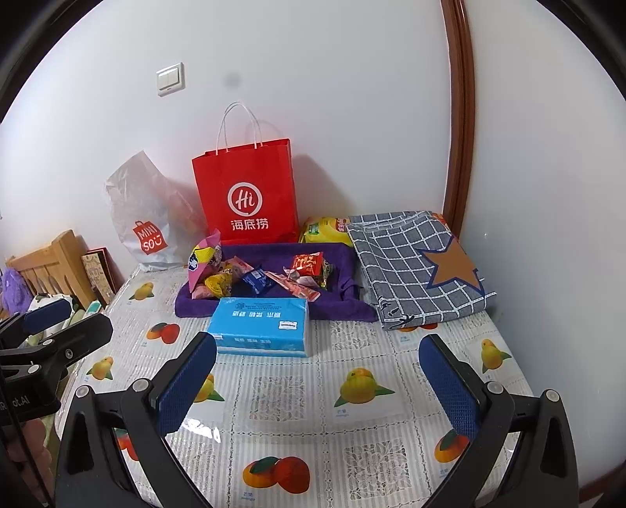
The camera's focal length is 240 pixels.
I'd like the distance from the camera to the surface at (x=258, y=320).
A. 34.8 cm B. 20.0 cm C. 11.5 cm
A. 34.8 cm

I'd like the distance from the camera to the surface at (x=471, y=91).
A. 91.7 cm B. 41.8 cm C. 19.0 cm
B. 41.8 cm

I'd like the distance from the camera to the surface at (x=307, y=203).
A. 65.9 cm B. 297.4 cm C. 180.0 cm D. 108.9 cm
A. 65.9 cm

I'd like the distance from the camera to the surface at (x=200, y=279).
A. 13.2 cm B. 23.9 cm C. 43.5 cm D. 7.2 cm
C. 43.5 cm

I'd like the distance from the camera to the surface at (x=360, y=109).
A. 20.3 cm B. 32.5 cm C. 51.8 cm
C. 51.8 cm

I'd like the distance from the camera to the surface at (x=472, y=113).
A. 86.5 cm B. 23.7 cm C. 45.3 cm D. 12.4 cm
C. 45.3 cm

